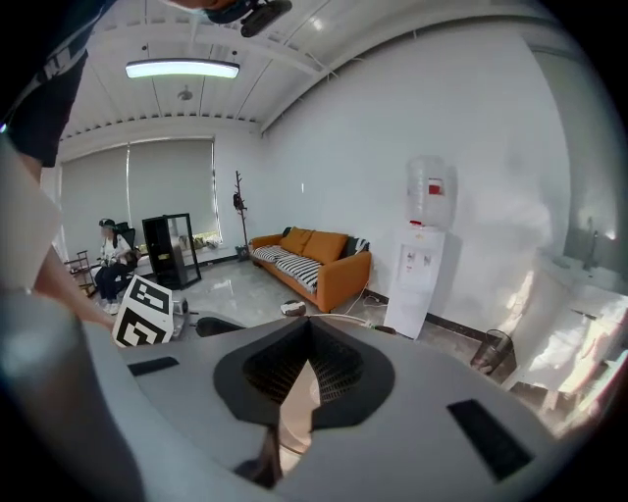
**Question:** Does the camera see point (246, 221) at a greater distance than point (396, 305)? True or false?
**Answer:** true

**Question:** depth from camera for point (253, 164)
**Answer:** 2.76 m

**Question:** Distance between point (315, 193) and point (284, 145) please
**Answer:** 1.21 m

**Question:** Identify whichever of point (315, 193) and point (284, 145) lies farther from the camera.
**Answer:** point (284, 145)

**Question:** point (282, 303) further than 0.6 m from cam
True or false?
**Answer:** true

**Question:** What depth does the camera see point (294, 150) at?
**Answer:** 2.08 m

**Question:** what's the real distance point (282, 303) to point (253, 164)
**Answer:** 2.77 m

